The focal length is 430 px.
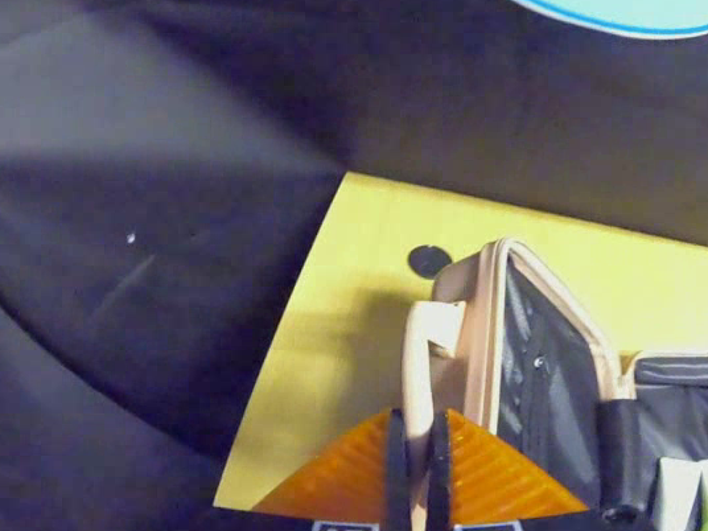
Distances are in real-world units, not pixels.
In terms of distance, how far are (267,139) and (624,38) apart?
40.7cm

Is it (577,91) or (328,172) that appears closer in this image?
(577,91)

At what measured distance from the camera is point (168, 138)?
16.44 inches

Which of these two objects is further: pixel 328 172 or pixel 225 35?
pixel 328 172

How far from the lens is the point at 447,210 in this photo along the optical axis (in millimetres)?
553

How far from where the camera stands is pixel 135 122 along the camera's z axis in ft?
1.26

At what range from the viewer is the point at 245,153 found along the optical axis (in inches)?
19.23

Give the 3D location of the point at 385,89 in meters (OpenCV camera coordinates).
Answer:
(0.027, -0.198, 0.385)

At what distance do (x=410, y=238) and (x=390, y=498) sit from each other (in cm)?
45.2

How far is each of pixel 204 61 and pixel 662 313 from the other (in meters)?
0.68

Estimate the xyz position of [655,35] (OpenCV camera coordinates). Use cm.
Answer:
(22.5, -19.7, 21.4)

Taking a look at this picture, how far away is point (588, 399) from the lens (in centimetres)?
31.7

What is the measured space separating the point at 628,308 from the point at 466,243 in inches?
9.55

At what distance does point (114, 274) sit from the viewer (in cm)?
45.8

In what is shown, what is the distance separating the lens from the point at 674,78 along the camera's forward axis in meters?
0.25

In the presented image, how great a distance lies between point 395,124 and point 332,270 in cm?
20.5

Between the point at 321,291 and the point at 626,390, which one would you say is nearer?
the point at 626,390

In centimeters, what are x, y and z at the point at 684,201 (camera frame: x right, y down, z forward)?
(41.4, -8.2, 40.8)

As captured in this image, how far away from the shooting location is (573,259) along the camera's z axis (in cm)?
51.2

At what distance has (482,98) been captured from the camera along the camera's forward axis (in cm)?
36.1

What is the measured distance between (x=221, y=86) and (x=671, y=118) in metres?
0.47
